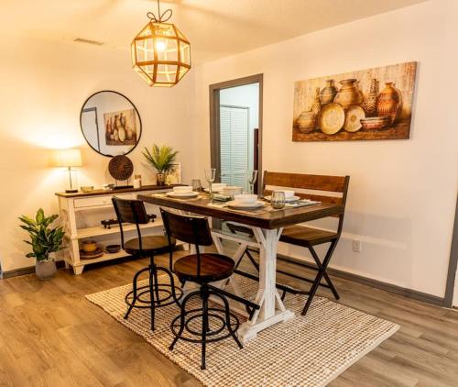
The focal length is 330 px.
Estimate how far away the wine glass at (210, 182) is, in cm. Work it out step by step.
Edges: (212, 168), (210, 195)
Real size ≈ 22.0 cm
Apparent size = √((212 − 210)² + (195 − 168)²) = 27 px
Distance = focal length × real size / apparent size = 330 × 22.0 / 27 = 268.9 cm
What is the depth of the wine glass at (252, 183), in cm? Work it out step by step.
Edges: (254, 169), (249, 193)
Real size ≈ 19.1 cm
Apparent size = √((254 − 249)² + (193 − 169)²) = 25 px
Distance = focal length × real size / apparent size = 330 × 19.1 / 25 = 252.1 cm
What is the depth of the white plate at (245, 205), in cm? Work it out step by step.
Edges: (226, 204), (264, 206)
Real size ≈ 24.7 cm
Apparent size = √((264 − 226)² + (206 − 204)²) = 38 px
Distance = focal length × real size / apparent size = 330 × 24.7 / 38 = 214.5 cm
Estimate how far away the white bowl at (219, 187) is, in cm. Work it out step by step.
Edges: (211, 185), (226, 185)
Real size ≈ 12.6 cm
Apparent size = 226 − 211 = 15 px
Distance = focal length × real size / apparent size = 330 × 12.6 / 15 = 277.2 cm
